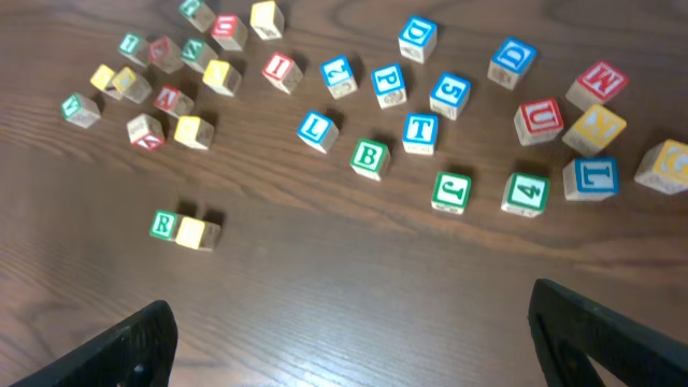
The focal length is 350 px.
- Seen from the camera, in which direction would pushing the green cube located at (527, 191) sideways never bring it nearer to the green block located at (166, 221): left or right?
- Right.
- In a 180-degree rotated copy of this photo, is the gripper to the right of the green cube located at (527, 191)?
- Yes.
